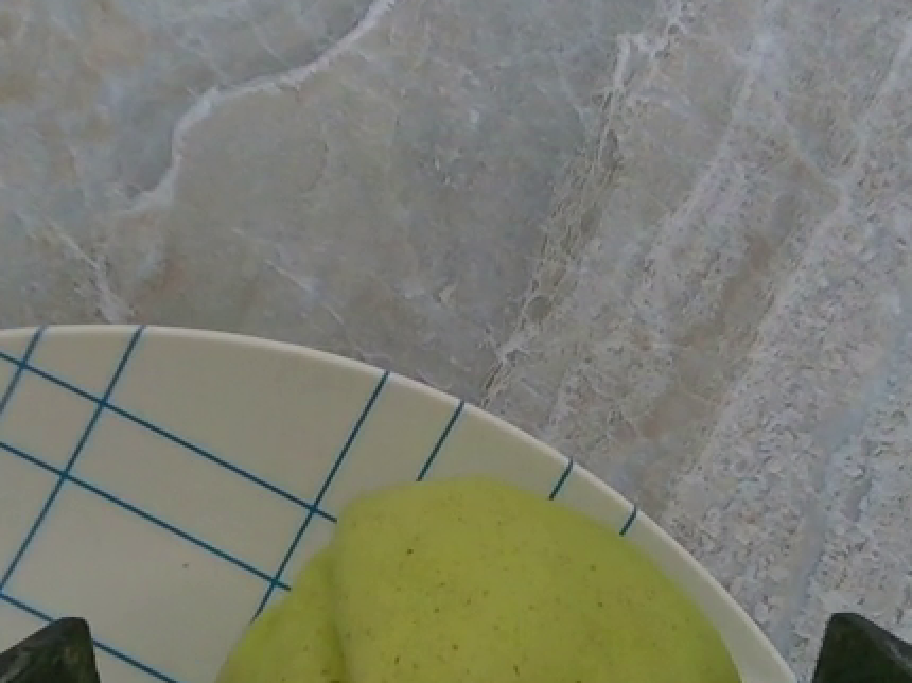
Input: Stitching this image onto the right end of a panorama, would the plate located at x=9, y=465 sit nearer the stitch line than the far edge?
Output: yes
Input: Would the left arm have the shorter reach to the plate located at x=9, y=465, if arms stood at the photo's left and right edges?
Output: yes
